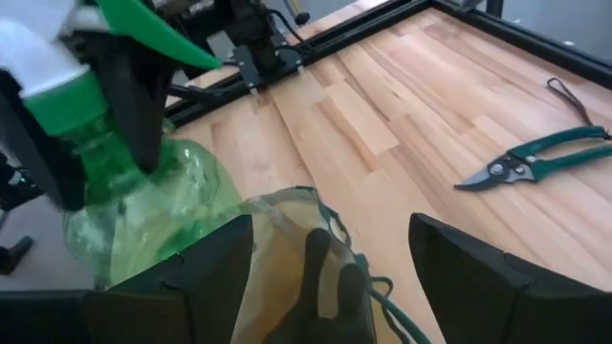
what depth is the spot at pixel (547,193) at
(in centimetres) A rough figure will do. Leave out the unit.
33
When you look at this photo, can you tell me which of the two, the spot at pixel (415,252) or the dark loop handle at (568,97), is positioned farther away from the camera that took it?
dark loop handle at (568,97)
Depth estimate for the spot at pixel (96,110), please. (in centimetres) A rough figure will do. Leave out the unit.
13
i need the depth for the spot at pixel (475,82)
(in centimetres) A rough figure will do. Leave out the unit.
47
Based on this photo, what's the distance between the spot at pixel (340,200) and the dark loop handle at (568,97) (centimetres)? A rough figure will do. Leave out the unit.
32
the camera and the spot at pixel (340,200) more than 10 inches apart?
yes
